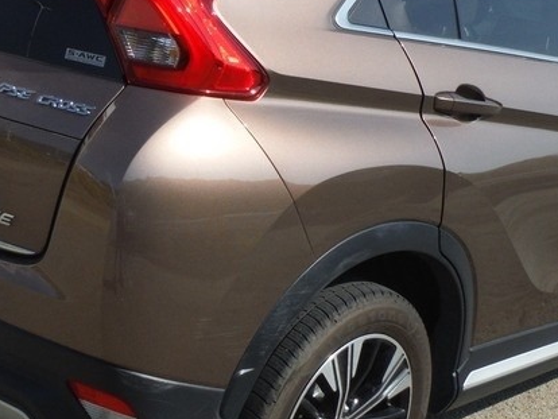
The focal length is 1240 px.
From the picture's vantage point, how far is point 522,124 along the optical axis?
3.58 meters

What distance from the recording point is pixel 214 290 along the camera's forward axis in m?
2.70

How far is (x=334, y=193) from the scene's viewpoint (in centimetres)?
291

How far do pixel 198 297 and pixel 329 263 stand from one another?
404 mm

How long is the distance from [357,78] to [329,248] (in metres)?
0.43

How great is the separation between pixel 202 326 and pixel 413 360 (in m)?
0.87

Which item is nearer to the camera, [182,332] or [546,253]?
[182,332]

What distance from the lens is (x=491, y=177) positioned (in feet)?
11.3

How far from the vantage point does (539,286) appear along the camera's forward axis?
3.81 m

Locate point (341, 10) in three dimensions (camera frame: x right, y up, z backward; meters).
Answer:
(0.15, 0.49, -3.03)

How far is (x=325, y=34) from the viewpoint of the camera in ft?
9.73

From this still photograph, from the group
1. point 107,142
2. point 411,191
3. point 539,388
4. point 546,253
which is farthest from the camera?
point 539,388

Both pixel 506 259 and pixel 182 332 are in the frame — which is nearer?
pixel 182 332

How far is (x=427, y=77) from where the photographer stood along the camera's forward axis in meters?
3.25

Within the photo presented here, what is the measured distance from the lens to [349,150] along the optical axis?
2.96 m

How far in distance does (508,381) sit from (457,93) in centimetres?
103

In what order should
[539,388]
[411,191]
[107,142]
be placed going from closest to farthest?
[107,142] → [411,191] → [539,388]

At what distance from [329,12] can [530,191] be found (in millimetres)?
971

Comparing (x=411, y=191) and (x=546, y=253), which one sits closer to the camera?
(x=411, y=191)

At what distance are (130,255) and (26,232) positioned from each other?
277mm

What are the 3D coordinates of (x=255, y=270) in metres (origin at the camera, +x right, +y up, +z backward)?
(-0.05, -0.14, -2.77)

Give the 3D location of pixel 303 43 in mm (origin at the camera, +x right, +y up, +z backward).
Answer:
(58, 389, -2902)

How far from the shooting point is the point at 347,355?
10.4ft
